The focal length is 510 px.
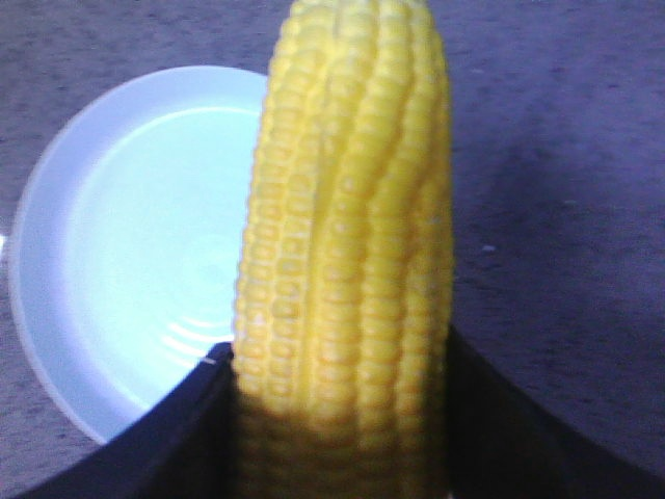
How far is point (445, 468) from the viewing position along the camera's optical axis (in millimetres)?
67

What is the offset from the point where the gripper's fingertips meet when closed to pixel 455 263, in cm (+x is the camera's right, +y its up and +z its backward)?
(5.3, 2.0, -11.0)

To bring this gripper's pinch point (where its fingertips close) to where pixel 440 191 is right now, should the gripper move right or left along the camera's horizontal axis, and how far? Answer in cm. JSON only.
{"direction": "right", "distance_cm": 1.8}

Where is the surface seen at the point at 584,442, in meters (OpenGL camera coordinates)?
(0.035, -0.028, -0.072)

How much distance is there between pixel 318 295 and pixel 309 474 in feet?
0.097

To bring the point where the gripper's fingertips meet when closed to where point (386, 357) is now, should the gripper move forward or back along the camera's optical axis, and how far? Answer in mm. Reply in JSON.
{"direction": "back", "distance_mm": 28}

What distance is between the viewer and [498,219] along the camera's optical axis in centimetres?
22.7

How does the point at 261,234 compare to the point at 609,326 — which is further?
the point at 609,326

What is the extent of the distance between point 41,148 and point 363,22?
23.4 cm

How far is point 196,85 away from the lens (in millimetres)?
252

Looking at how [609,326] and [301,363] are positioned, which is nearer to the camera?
[301,363]

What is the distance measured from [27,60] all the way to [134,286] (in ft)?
0.460

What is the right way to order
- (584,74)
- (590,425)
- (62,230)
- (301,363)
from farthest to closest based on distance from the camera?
1. (62,230)
2. (584,74)
3. (590,425)
4. (301,363)

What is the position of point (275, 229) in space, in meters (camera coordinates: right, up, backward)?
(-0.010, 0.002, -0.093)

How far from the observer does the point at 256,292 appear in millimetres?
93

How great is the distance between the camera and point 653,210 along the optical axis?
0.713 feet

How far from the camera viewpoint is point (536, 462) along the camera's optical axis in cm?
6.8

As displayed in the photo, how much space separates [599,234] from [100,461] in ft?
0.695

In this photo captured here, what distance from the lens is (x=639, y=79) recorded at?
0.743 feet

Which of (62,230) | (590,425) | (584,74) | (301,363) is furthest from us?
(62,230)

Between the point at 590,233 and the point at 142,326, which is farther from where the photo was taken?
the point at 142,326

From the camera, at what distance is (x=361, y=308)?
89mm

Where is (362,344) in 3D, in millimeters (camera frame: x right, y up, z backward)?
(6, -18, -88)

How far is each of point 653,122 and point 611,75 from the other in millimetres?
27

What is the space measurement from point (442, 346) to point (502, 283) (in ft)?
0.448

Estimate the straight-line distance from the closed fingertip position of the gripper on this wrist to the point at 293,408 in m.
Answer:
0.031

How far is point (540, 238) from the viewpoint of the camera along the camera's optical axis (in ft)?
0.731
